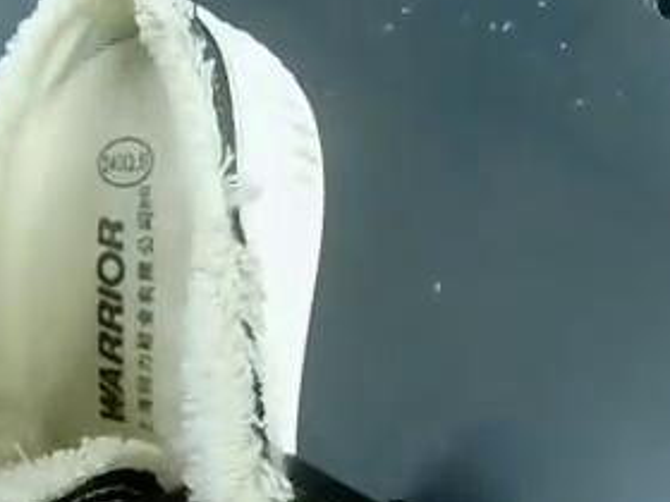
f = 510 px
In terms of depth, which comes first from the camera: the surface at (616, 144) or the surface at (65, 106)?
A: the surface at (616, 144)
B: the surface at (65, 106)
B
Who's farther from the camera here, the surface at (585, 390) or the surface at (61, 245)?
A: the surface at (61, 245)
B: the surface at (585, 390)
B
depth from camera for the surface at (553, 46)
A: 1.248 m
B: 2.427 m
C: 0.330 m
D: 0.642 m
C
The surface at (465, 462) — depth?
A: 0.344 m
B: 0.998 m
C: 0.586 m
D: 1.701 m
A
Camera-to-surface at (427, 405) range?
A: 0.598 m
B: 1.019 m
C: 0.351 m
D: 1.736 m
C
